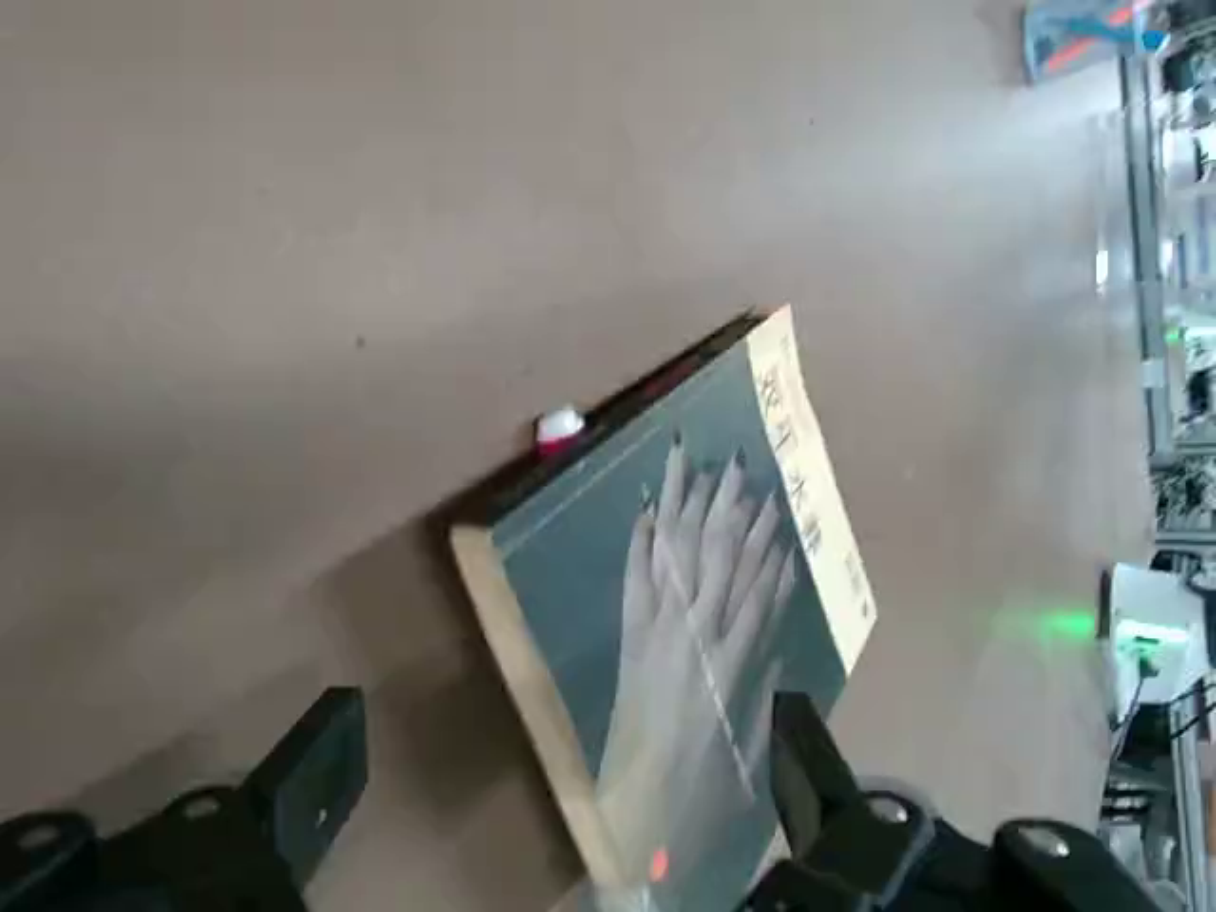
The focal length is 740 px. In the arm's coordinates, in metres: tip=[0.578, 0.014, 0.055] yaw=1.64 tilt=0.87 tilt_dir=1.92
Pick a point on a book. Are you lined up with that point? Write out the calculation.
Book: pixel (665, 574)
Where the gripper would land if lowered vertically: (420, 671)
Gap right in the picture: about 0.068 m
Gap up in the picture: about 0.023 m
Picture right, in the arm's axes = (cos(yaw), sin(yaw)) = (cos(1.64), sin(1.64)) = (-0.069, 0.998)
Picture up, in the arm's axes = (-sin(yaw), cos(yaw)) = (-0.998, -0.069)
Move = gap right * picture right + gap up * picture up = 0.068 * (-0.069, 0.998) + 0.023 * (-0.998, -0.069) = (-0.028, 0.066) m
Goal = tip + move = (0.578, 0.014) + (-0.028, 0.066) = (0.550, 0.080) m
Length of the move = sqrt((-0.028)^2 + 0.066^2) = 0.072 m
Lined up (within 0.02 m)? 0.072 >= 0.02, so no
